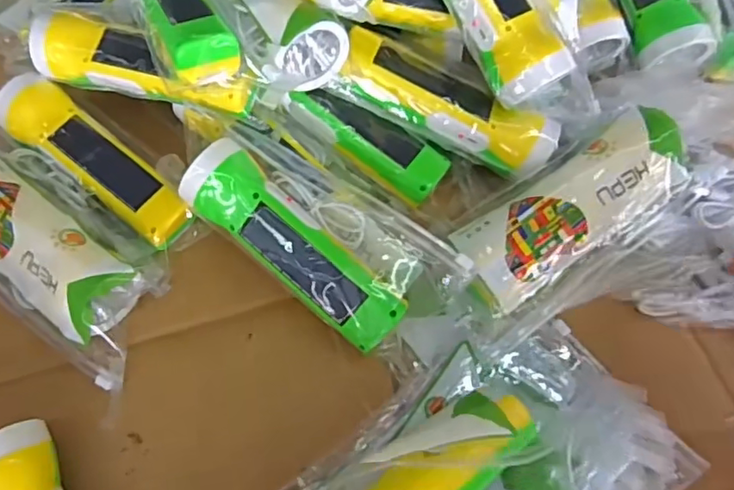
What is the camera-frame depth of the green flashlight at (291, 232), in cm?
39.2
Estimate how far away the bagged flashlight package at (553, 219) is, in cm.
39.9
